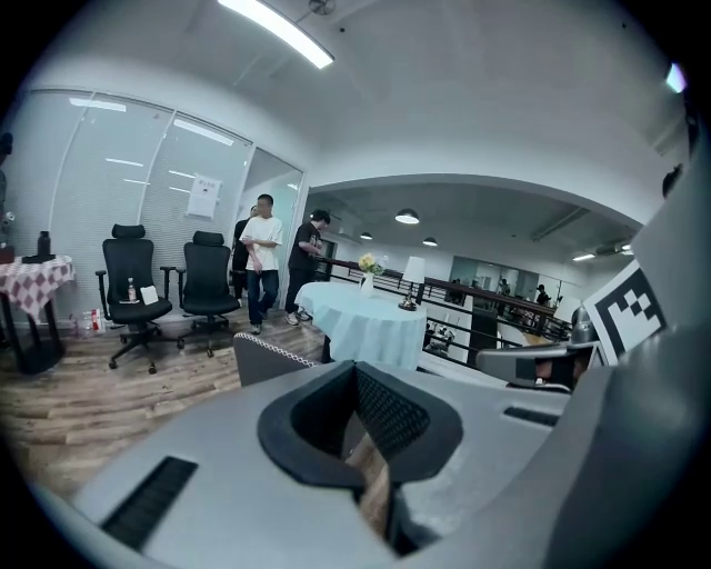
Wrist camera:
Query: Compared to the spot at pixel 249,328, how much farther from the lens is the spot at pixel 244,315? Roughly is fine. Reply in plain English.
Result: Just about 31 cm.
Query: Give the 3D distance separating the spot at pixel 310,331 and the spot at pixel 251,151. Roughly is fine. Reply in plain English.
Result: Just about 253 cm.
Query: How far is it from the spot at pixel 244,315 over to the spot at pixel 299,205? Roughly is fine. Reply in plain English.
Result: The distance is about 191 cm.
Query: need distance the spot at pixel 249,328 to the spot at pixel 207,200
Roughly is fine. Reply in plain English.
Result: 160 cm
